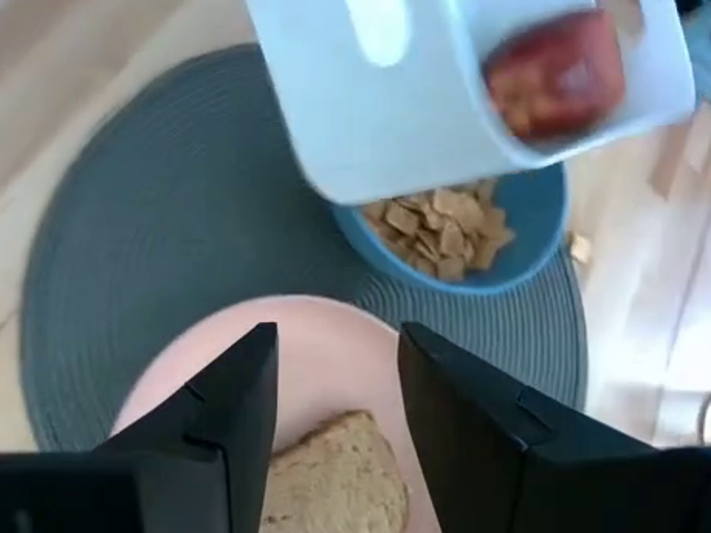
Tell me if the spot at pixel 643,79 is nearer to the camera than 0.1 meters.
no
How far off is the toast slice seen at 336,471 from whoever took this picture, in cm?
27 centimeters from the camera.
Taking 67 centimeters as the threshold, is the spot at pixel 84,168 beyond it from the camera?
no
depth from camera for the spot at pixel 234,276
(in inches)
That's 12 inches.
